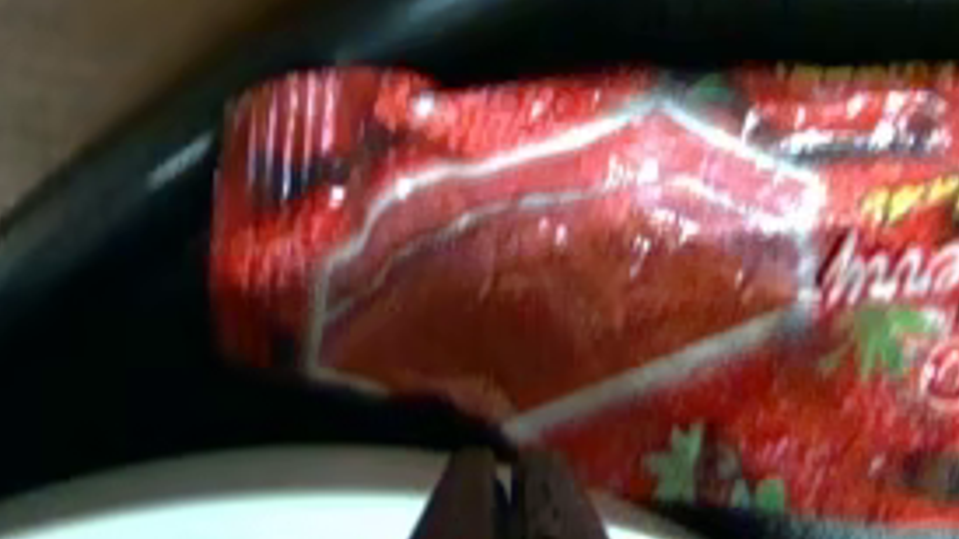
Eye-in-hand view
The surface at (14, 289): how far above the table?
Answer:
about 2.1 cm
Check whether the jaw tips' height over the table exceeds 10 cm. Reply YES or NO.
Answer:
NO
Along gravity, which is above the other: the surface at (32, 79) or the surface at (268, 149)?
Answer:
the surface at (268, 149)
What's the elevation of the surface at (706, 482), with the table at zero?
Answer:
about 1.8 cm
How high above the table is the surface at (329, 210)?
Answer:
about 1.9 cm
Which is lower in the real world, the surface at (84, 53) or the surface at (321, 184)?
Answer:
the surface at (84, 53)
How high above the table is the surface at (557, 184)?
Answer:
about 1.6 cm
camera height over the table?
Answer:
about 13.1 cm
